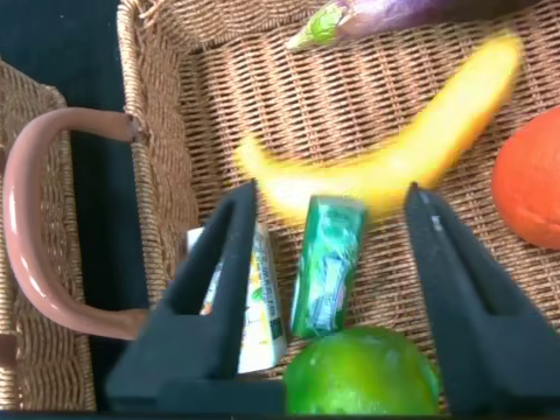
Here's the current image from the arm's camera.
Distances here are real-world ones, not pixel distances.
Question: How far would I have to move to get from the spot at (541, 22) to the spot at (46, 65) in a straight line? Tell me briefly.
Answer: About 14.9 inches apart.

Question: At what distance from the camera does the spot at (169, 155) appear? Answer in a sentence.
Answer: The camera is 9.3 inches from the spot at (169, 155).

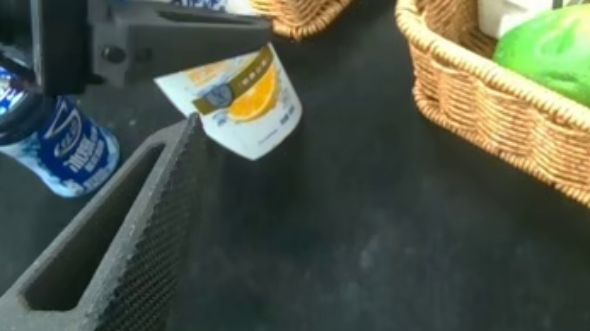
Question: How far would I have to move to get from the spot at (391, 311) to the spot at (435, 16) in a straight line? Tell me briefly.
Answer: About 6.1 inches apart.

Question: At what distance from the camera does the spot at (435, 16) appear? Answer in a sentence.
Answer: The camera is 11.3 inches from the spot at (435, 16).

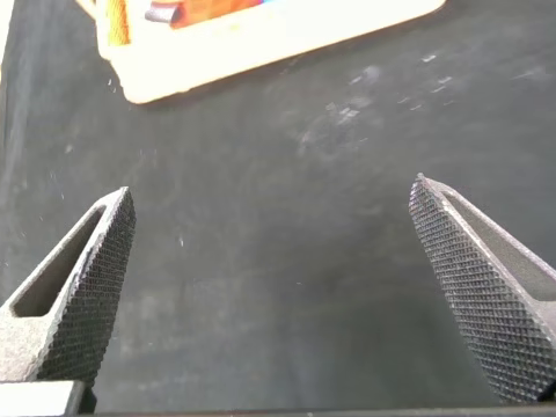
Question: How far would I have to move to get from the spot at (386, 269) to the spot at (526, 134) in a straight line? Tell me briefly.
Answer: About 7.3 inches apart.

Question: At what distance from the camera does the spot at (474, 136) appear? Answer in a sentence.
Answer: The camera is 14.0 inches from the spot at (474, 136).

